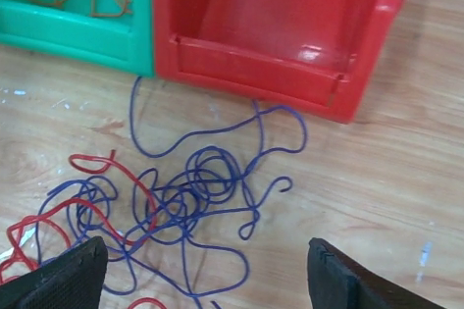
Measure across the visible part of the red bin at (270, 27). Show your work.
Actual size ≈ 12.1 cm
Opposite edges: (155, 42), (383, 42)
Size in the image = 383 − 155 = 228 px
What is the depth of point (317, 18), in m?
0.275
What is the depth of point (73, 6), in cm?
29.6
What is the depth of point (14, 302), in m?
0.087
